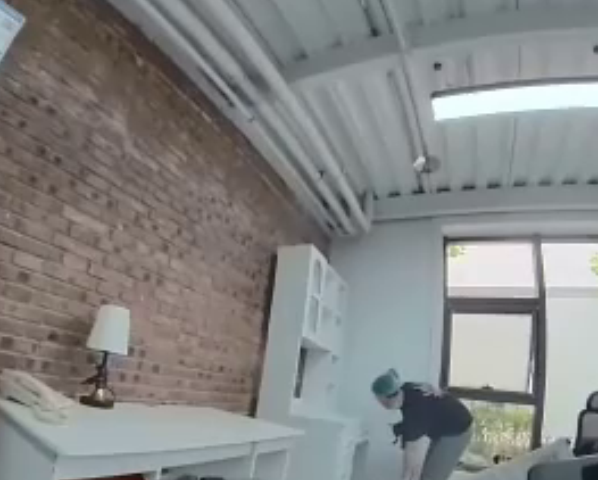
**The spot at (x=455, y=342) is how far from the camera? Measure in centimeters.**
It's roughly 331 centimetres from the lens.

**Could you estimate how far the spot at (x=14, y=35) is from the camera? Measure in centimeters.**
Roughly 46 centimetres from the viewpoint.

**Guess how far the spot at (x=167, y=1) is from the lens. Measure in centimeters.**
About 139 centimetres.

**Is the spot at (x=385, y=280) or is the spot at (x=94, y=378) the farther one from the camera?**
The spot at (x=385, y=280) lies farther out.

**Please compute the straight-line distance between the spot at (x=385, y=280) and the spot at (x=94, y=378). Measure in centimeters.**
Somewhere around 284 centimetres.

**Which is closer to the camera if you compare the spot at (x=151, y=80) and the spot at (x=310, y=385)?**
the spot at (x=151, y=80)

